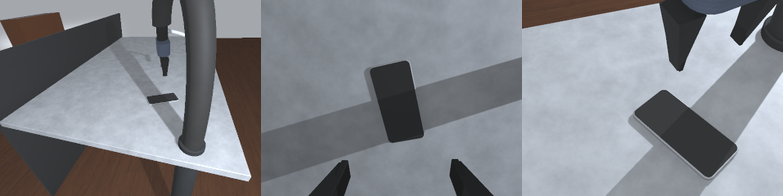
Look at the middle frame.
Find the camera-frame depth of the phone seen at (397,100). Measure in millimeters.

The camera is 273 millimeters from the phone seen at (397,100).

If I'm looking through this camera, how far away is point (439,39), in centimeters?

24.1 centimeters.

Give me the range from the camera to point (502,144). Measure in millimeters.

Looks like 285 millimeters.

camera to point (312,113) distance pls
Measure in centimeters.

About 30.9 centimeters.

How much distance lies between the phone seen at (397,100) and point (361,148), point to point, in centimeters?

It's about 13.3 centimeters.

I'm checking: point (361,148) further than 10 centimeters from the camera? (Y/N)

Y

